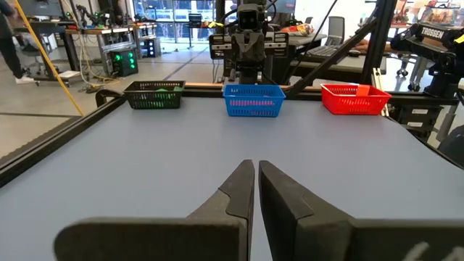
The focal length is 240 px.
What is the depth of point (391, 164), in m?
0.410
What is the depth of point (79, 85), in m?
3.937
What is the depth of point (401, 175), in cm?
38.1
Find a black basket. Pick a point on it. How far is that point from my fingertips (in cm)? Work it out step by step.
Where the fingertips would meet: at (255, 173), depth ≈ 11.0 cm
Black basket: at (152, 94), depth ≈ 61.2 cm
Forward = object depth - fingertip depth = 61.2 - 11.0 = 50.2 cm
Right of the fingertips ≈ -22.2 cm
Down from the fingertips ≈ -11.9 cm
Distance = √(forward² + right² + down²) = √(50.2² + (-22.2)² + (-11.9)²) = 56.2 cm
